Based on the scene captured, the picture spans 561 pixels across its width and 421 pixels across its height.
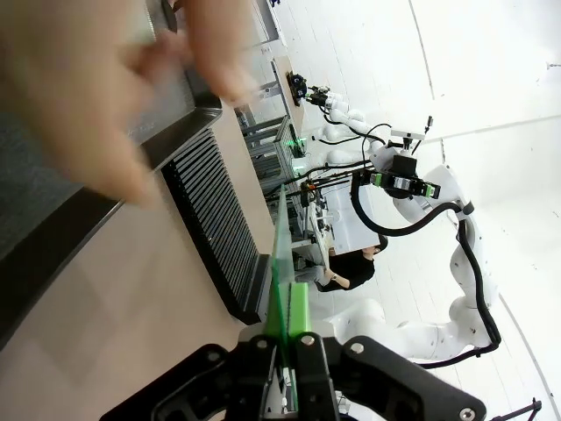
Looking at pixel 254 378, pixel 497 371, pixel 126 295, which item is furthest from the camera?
pixel 497 371

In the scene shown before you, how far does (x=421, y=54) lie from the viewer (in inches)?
133.07

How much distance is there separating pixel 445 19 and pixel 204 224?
422.7cm

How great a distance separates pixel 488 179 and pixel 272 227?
4.505 metres

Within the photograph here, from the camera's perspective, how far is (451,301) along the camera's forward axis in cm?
315.4

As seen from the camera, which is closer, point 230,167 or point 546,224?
point 230,167

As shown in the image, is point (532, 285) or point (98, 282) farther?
point (532, 285)

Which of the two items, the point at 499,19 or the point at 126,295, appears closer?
the point at 126,295

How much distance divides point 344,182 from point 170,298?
2.306m

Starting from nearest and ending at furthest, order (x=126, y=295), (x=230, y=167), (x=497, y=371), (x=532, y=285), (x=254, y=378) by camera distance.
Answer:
(x=254, y=378)
(x=126, y=295)
(x=230, y=167)
(x=497, y=371)
(x=532, y=285)

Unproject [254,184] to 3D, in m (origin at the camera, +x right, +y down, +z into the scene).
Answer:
(-0.067, -0.081, 0.832)

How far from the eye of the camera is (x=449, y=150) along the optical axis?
12.957ft

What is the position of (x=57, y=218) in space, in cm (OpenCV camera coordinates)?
(-18.2, 0.3, 21.5)

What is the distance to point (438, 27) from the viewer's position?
315.8 centimetres

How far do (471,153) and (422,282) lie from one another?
1.996 meters

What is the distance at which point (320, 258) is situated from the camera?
284.5 cm

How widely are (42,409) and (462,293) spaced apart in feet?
12.676

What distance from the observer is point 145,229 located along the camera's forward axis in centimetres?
35.0

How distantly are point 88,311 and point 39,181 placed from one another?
120 mm

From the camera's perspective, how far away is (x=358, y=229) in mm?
2580

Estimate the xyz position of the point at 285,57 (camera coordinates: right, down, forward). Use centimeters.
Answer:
(4.4, -133.4, 246.8)

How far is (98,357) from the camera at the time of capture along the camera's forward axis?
0.750 ft

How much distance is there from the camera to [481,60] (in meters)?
3.253
